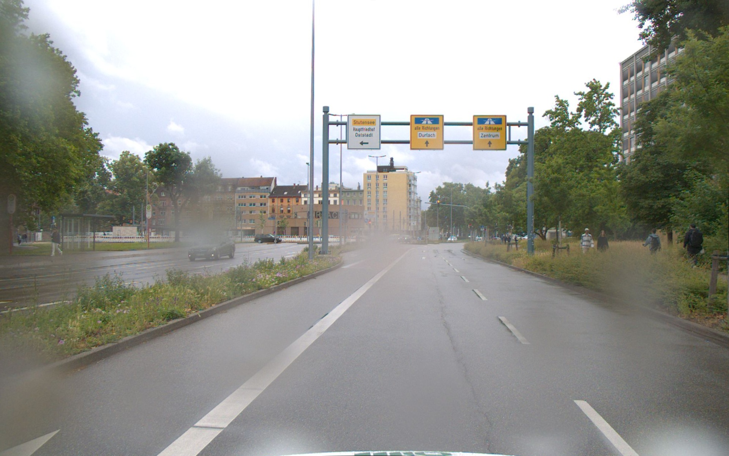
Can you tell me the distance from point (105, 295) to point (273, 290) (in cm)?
497

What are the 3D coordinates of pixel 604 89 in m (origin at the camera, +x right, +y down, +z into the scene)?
(22.62, -12.37, 59.21)

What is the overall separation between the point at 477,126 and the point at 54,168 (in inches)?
1081

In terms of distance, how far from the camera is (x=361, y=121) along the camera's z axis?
3192cm

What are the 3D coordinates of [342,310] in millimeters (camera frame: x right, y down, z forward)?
(-537, 1554, 11589)

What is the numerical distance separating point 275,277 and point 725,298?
1001 centimetres

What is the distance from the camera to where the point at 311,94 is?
2680cm

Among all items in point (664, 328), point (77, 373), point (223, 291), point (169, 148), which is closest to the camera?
point (77, 373)

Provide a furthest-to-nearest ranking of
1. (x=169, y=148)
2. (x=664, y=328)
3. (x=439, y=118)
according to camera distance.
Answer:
(x=169, y=148)
(x=439, y=118)
(x=664, y=328)

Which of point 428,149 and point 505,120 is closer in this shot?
point 428,149

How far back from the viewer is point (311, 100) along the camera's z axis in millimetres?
26807

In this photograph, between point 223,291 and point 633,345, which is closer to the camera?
point 633,345

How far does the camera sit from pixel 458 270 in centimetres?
2661

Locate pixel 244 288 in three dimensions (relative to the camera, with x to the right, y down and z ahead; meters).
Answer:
(-2.65, 1.29, 12.94)

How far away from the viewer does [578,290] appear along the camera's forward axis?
17.4 metres

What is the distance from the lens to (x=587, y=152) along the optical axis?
202 feet

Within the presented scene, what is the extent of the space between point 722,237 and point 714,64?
49.5ft

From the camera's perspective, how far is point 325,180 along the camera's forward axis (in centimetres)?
3194

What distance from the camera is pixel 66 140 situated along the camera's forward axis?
152 feet

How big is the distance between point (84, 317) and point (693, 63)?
33.9 feet

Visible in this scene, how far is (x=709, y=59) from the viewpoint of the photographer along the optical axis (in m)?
11.1

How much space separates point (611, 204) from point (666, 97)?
142 ft

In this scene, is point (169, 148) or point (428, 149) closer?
point (428, 149)
